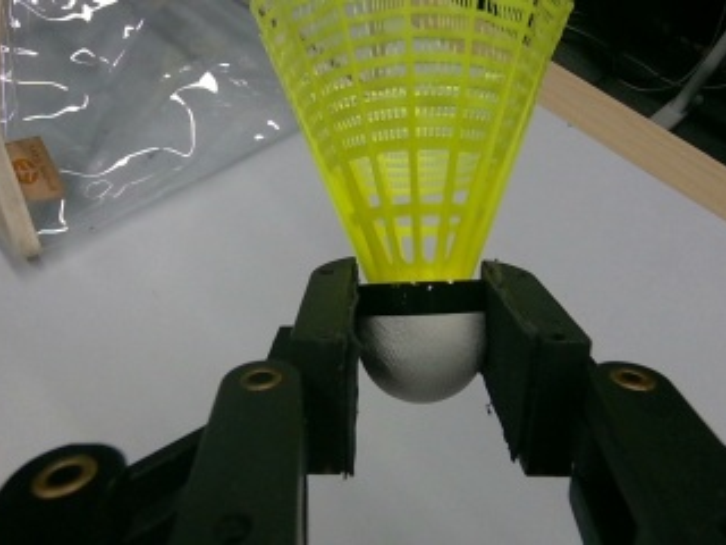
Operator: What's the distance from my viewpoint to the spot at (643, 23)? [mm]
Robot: Somewhere near 1645 millimetres.
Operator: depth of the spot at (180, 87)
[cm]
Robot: It's about 33.6 centimetres away.
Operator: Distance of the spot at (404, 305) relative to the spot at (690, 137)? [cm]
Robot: Roughly 168.3 centimetres.
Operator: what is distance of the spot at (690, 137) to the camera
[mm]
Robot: I'd say 1412 millimetres.
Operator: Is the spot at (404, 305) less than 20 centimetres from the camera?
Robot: yes
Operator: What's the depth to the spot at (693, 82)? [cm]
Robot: 138.2 centimetres.
